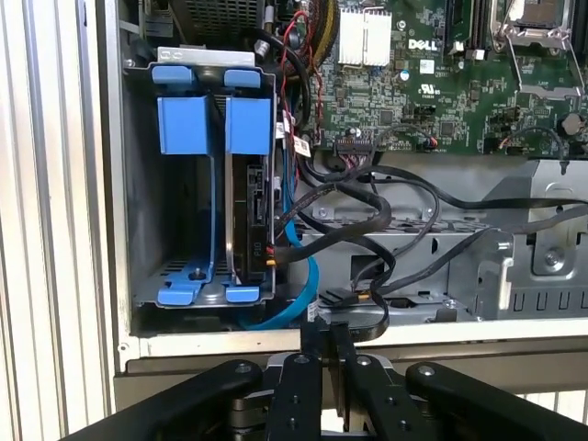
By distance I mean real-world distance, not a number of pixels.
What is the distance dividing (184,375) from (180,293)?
0.04 m

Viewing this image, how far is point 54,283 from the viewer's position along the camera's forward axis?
1.024 feet

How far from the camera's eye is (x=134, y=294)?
174mm

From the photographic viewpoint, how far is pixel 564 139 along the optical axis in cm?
34.5

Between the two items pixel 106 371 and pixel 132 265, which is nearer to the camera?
pixel 132 265

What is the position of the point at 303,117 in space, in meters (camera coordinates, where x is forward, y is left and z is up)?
(0.262, -0.007, 0.078)

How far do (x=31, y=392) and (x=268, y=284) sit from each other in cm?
28.0

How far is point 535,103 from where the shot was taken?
0.34 meters

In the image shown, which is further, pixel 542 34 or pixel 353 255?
pixel 542 34

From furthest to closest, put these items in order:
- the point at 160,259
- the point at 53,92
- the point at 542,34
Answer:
the point at 542,34
the point at 53,92
the point at 160,259

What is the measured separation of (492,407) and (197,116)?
0.513ft

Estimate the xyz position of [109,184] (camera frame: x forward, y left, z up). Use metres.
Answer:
(0.158, 0.080, 0.018)

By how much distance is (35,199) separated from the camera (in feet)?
1.00

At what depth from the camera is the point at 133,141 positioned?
0.17 m

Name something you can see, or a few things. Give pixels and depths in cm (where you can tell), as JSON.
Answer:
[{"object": "blue wire", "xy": [311, 277]}, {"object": "disk", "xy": [250, 207], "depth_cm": 18.2}, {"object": "black plug", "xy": [335, 296], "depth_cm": 23.5}]

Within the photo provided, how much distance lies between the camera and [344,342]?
13.2cm

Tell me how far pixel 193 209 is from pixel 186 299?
0.15 m

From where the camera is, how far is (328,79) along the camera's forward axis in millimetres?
307
